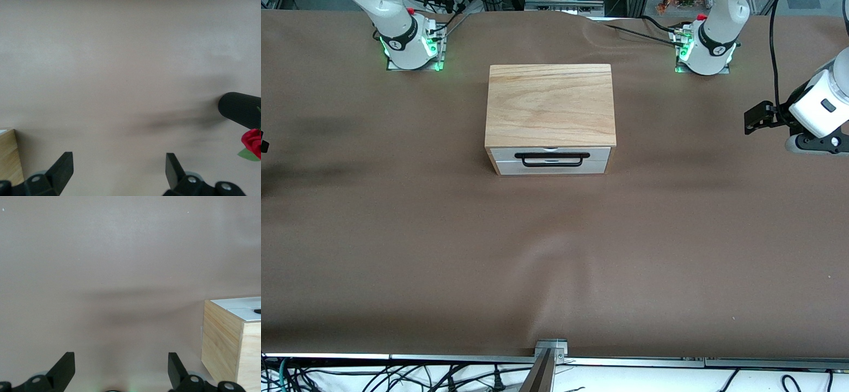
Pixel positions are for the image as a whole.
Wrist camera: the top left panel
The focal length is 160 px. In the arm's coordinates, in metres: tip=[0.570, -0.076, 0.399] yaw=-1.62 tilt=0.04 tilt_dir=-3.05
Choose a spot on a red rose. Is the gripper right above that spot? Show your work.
Red rose: at (252, 141)
Going straight down, the gripper lands at: (126, 98)
Gap right in the picture ≈ 0.213 m
Gap up in the picture ≈ -0.027 m
Picture right, in the arm's axes = (cos(yaw), sin(yaw)) = (cos(-1.62), sin(-1.62)) = (-0.049, -0.999)
Picture up, in the arm's axes = (-sin(yaw), cos(yaw)) = (0.999, -0.049)
Move = gap right * picture right + gap up * picture up = 0.213 * (-0.049, -0.999) + (-0.027) * (0.999, -0.049) = (-0.037, -0.211) m
New position = tip + move = (0.570, -0.076) + (-0.037, -0.211) = (0.533, -0.287) m
Distance to move = sqrt((-0.037)^2 + (-0.211)^2) = 0.214 m
Lined up (within 0.02 m)? 0.214 >= 0.02, so no
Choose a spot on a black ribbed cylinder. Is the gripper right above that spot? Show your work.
Black ribbed cylinder: at (241, 110)
Going straight down, the gripper lands at: (126, 98)
Gap right in the picture ≈ 0.328 m
Gap up in the picture ≈ -0.021 m
Picture right, in the arm's axes = (cos(yaw), sin(yaw)) = (cos(-1.62), sin(-1.62)) = (-0.049, -0.999)
Picture up, in the arm's axes = (-sin(yaw), cos(yaw)) = (0.999, -0.049)
Move = gap right * picture right + gap up * picture up = 0.328 * (-0.049, -0.999) + (-0.021) * (0.999, -0.049) = (-0.037, -0.327) m
New position = tip + move = (0.570, -0.076) + (-0.037, -0.327) = (0.533, -0.403) m
Distance to move = sqrt((-0.037)^2 + (-0.327)^2) = 0.329 m
Lined up (within 0.02 m)? 0.329 >= 0.02, so no
